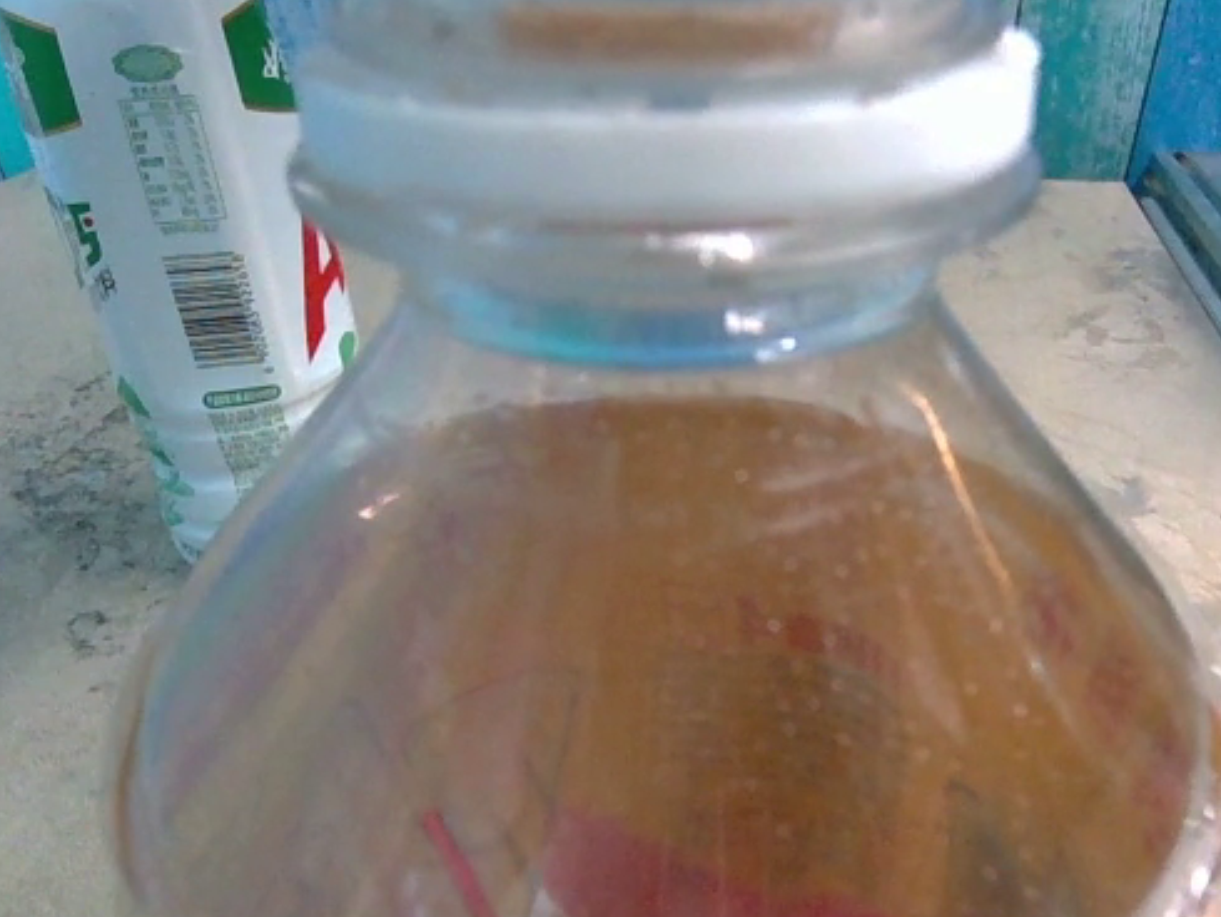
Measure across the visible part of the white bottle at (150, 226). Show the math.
Real size ≈ 5.2 cm
Opposite edges: (70, 252), (286, 183)
Size in the image = √((286 - 70)² + (252 - 183)²) = 227 px
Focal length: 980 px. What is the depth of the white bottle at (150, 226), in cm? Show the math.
Depth = focal length · real size / size in the image = 980 · 5.2 / 227 = 22.4 cm
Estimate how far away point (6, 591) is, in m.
0.286
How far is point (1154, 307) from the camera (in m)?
0.416
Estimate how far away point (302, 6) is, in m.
0.645
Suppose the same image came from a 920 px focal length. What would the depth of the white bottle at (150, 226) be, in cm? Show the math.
Depth = focal length · real size / size in the image = 920 · 5.2 / 227 = 21.1 cm
